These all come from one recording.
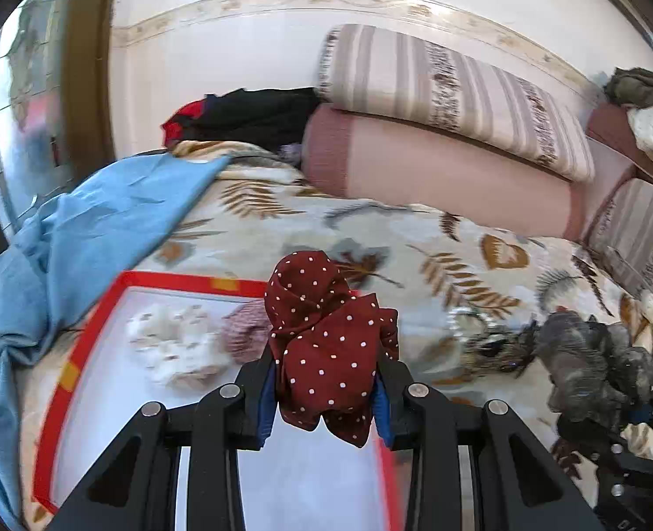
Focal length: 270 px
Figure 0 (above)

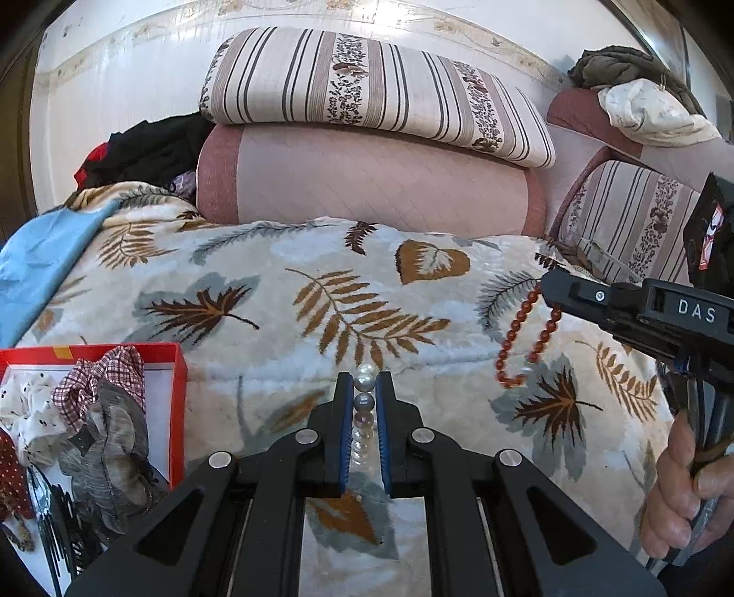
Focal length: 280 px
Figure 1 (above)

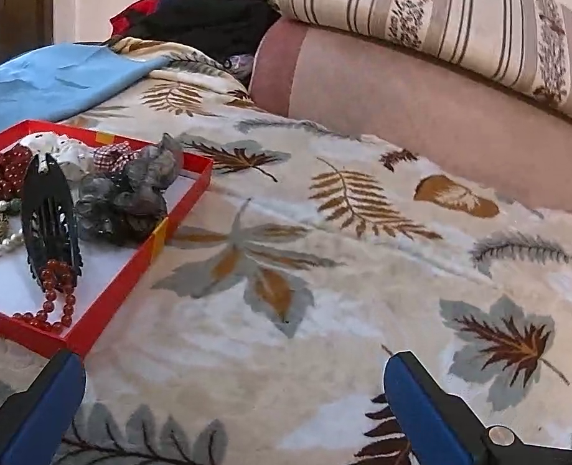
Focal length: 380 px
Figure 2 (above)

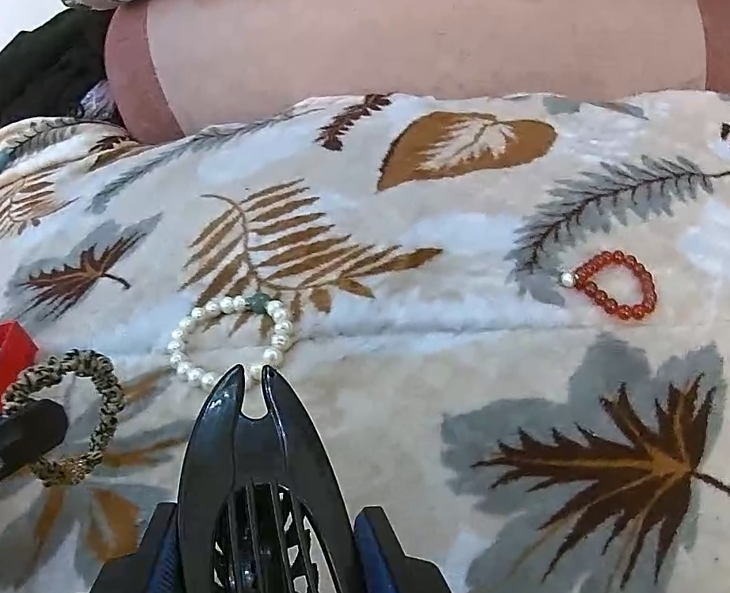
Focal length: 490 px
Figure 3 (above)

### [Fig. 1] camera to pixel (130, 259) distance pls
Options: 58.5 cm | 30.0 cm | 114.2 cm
30.0 cm

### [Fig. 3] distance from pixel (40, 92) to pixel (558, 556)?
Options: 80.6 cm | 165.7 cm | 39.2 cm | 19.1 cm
80.6 cm

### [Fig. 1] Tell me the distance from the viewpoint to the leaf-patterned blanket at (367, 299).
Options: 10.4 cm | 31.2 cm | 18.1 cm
31.2 cm

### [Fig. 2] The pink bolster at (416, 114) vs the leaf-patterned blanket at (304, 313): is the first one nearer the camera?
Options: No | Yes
No

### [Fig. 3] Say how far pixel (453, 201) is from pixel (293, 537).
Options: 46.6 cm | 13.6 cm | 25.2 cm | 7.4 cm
25.2 cm

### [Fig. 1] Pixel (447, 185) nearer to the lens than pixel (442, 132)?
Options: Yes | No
No

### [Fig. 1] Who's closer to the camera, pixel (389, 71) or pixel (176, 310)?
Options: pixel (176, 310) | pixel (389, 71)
pixel (176, 310)

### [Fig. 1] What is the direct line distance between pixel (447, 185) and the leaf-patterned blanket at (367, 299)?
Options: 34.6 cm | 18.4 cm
34.6 cm

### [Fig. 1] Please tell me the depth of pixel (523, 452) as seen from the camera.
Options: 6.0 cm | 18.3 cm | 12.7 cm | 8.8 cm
18.3 cm

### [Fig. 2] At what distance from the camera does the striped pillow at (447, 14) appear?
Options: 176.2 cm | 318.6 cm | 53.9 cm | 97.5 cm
53.9 cm

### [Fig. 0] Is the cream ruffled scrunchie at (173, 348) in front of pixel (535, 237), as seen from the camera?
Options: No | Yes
Yes

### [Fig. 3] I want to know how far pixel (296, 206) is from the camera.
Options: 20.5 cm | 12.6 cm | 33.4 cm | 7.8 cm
33.4 cm

